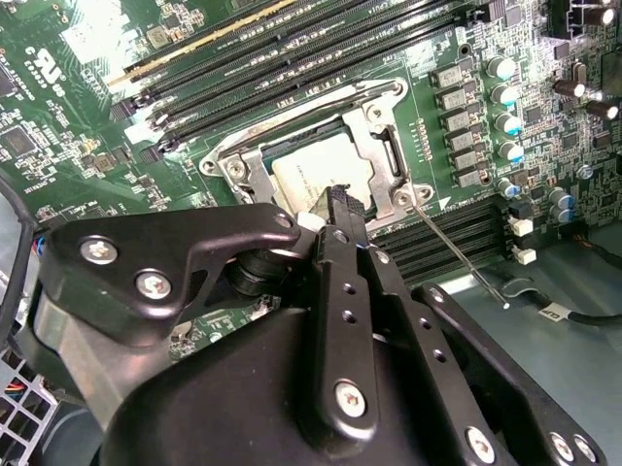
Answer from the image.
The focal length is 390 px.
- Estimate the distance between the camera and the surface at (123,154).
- 0.177 m
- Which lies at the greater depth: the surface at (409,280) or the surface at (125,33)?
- the surface at (409,280)
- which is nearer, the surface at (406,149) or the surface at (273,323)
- the surface at (273,323)
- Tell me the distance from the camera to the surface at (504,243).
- 0.204 m
